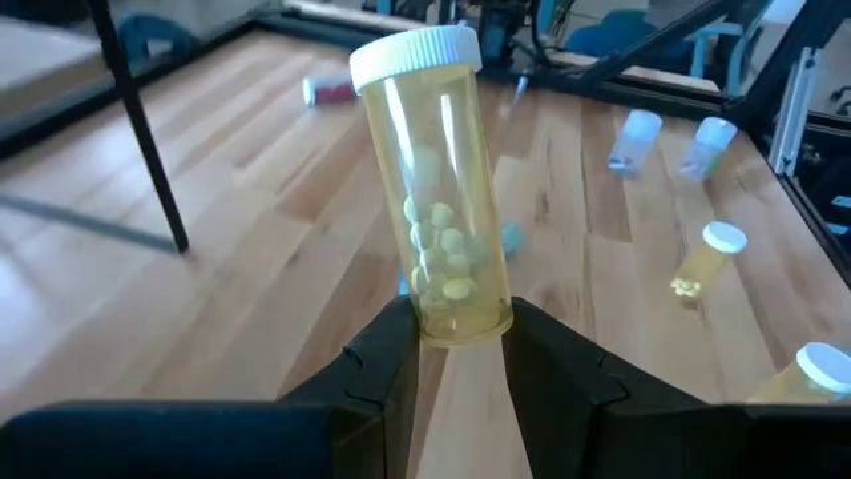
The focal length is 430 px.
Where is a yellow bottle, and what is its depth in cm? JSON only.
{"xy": [415, 67], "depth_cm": 8.6}
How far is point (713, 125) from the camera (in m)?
0.44
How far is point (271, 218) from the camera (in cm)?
35.6
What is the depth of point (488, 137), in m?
0.49
